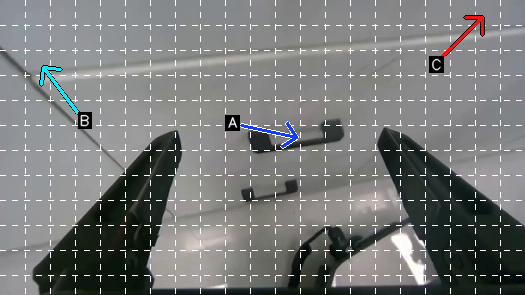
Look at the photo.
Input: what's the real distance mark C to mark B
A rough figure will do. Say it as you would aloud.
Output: Thirty-six centimetres
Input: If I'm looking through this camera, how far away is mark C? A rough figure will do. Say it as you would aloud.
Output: Twenty-four centimetres
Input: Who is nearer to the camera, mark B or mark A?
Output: Mark B
